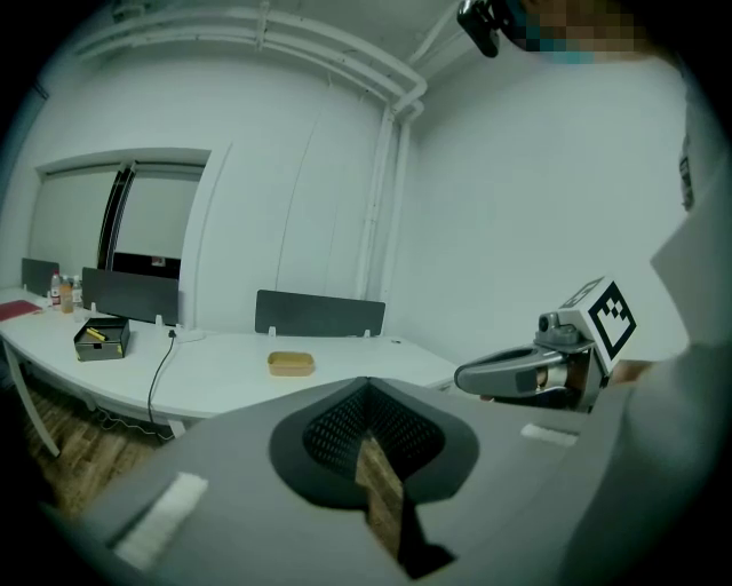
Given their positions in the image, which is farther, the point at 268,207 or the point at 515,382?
the point at 268,207

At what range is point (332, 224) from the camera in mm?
1089

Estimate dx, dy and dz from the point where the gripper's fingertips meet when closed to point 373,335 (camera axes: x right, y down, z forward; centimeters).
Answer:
(4.3, 24.7, 106.5)

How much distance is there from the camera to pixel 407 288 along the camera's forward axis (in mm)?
1317

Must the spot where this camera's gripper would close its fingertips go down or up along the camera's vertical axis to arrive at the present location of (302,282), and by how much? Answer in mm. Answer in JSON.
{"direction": "up", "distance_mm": 118}

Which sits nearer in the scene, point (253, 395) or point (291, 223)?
point (253, 395)

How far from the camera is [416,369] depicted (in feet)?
2.58

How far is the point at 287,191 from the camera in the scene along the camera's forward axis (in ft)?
3.03

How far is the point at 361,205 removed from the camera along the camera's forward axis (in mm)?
1181

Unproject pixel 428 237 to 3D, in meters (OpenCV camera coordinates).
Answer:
(0.457, -0.406, 1.198)

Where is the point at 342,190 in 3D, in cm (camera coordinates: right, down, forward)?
(-16.3, -71.1, 109.5)

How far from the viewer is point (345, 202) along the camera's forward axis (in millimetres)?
1118

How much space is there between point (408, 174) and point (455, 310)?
1185 mm

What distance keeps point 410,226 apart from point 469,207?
18.69 inches

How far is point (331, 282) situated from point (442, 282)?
73.2 centimetres

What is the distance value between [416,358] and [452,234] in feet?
2.72

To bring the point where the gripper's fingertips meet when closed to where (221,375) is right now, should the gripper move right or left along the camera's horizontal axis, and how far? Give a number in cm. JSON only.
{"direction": "left", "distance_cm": 48.5}

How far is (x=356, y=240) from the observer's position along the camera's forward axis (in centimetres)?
118.6

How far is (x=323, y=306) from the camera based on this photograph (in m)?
0.98

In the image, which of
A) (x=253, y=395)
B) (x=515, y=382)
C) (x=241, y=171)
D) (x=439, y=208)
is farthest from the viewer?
(x=439, y=208)

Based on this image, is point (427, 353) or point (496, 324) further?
point (427, 353)

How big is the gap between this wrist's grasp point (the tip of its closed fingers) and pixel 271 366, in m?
0.57

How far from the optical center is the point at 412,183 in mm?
1315

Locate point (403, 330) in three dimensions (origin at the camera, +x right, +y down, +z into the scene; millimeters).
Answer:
(281, 286, 1278)

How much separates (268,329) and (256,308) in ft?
0.42

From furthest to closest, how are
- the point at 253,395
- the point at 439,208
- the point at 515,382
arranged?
the point at 439,208 → the point at 253,395 → the point at 515,382

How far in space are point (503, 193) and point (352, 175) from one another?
1.01m
